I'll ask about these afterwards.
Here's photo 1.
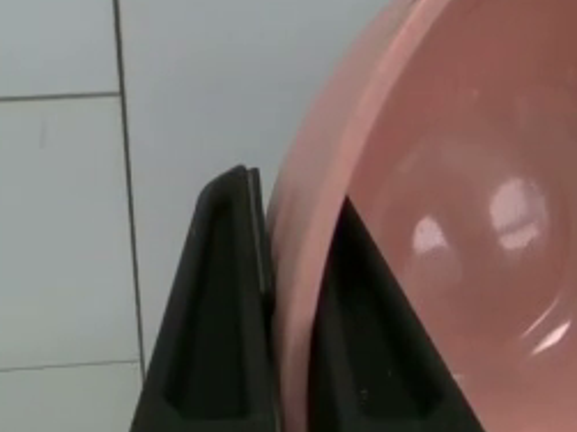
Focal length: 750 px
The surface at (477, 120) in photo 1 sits 17 cm from the camera.
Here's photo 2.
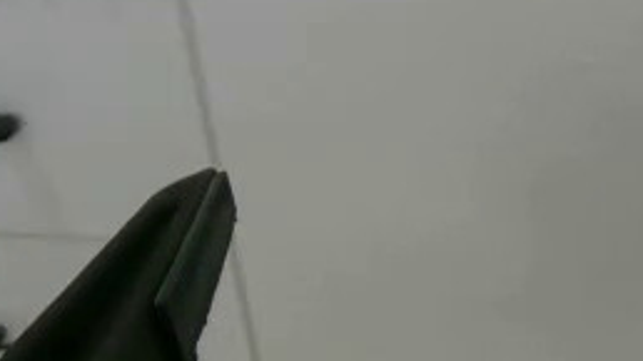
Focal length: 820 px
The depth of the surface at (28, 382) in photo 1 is 53 cm.
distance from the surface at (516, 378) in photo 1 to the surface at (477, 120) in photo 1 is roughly 6 cm
